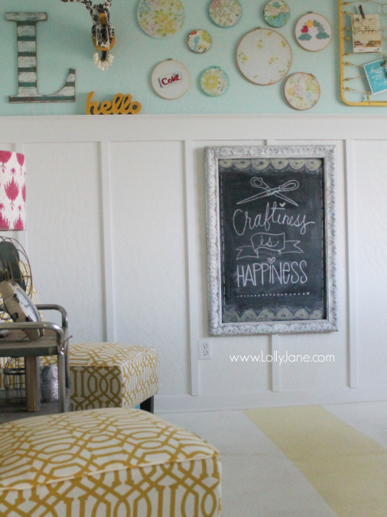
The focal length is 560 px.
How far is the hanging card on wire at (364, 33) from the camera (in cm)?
327.9
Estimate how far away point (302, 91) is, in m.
3.250
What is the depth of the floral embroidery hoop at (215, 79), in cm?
320.3
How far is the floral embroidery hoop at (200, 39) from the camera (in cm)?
318.6
